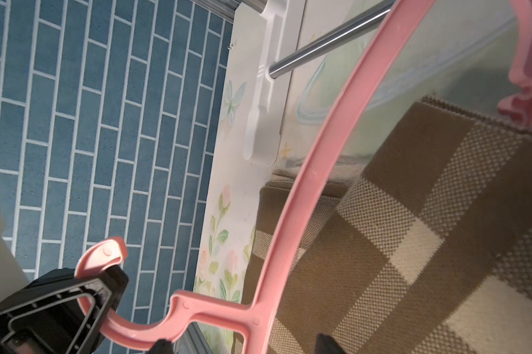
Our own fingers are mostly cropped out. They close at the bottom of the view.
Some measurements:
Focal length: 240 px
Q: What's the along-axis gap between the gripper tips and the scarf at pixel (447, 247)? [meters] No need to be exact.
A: 0.05 m
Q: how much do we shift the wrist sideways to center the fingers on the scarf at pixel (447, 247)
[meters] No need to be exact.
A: Right: 0.12 m
